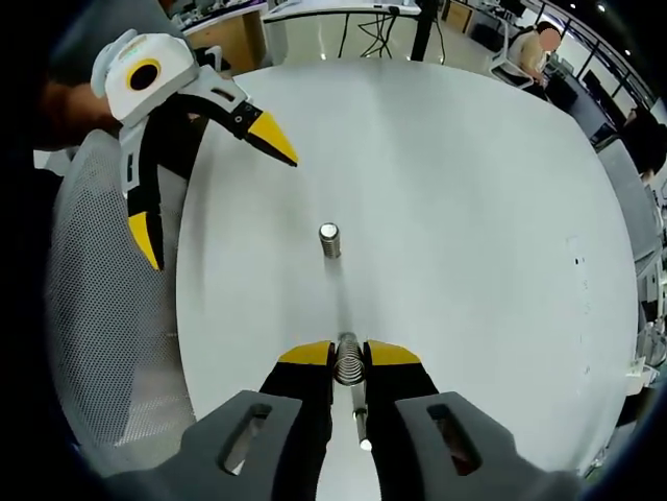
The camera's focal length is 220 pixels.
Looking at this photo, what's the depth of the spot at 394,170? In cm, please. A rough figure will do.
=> 24 centimetres
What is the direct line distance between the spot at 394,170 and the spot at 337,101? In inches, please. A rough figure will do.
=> 6 inches
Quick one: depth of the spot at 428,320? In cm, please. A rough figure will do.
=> 19 centimetres
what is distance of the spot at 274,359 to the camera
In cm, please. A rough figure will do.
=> 18 centimetres
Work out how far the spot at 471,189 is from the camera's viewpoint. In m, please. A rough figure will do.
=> 0.24 metres
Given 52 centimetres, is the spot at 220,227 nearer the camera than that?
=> Yep
